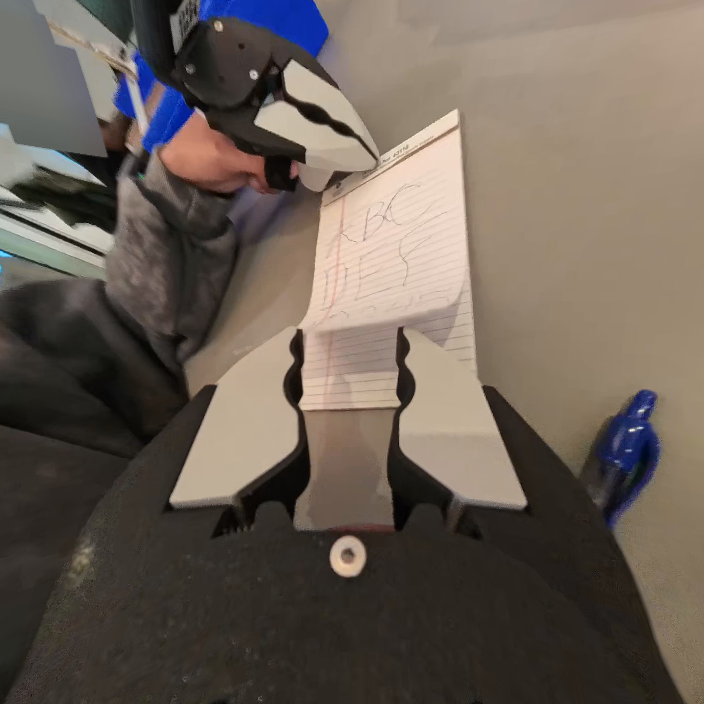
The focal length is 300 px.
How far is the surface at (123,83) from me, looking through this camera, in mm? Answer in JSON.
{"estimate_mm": 1399}

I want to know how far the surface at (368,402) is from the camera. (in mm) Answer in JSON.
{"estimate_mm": 186}

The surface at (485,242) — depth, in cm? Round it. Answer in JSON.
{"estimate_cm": 17}

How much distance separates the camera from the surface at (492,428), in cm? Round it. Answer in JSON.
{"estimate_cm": 8}

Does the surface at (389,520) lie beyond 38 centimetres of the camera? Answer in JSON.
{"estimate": false}

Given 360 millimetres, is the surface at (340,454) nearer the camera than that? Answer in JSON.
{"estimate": true}

